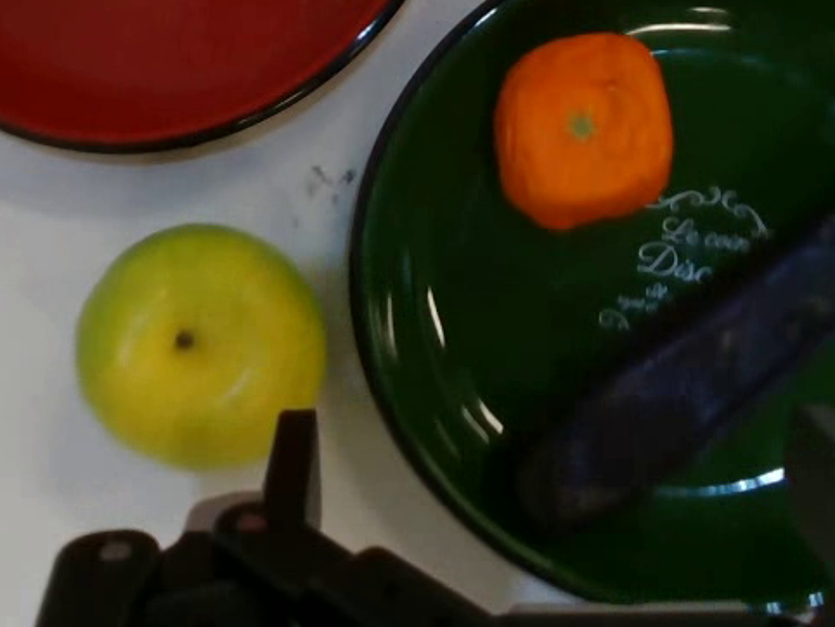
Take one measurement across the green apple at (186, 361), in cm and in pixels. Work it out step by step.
Real size ≈ 7.9 cm
Endpoints: (116, 437), (285, 256)
Size in pixels = √((285 - 116)² + (437 - 256)²) = 248 px
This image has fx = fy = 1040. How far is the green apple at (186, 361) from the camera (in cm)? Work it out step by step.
Depth = focal length × real size / size in pixels = 1040 × 7.9 / 248 = 33.1 cm
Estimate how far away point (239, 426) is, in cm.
32.7
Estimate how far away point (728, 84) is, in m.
0.36
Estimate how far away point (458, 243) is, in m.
0.37
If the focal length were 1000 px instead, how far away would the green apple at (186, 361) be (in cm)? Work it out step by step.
Depth = focal length × real size / size in pixels = 1000 × 7.9 / 248 = 31.9 cm
